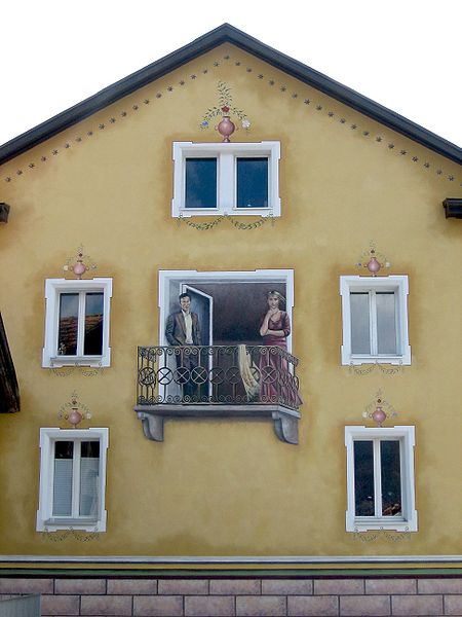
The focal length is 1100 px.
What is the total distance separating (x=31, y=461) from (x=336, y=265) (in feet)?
21.4

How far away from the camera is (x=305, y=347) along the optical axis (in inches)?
778

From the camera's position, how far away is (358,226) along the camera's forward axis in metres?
20.2

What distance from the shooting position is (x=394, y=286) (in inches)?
789

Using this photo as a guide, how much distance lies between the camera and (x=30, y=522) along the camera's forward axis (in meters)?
19.5

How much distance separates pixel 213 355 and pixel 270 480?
7.97 ft

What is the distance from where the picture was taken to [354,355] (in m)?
19.7

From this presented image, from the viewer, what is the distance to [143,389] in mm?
19578

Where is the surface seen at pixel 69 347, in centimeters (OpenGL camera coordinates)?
(-297, -71, -2020)

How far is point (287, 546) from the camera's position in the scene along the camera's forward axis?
19109 mm

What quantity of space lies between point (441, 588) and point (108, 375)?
6927 mm

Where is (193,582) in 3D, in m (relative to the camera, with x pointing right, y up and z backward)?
(-0.65, -4.74, -19.05)

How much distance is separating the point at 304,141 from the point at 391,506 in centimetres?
688

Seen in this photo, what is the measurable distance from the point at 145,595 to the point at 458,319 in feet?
24.2

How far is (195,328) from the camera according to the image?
19922 mm

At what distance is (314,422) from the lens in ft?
64.1

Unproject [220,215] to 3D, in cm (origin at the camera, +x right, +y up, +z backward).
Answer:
(-20, 172, -2041)

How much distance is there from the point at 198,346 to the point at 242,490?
2.65 meters
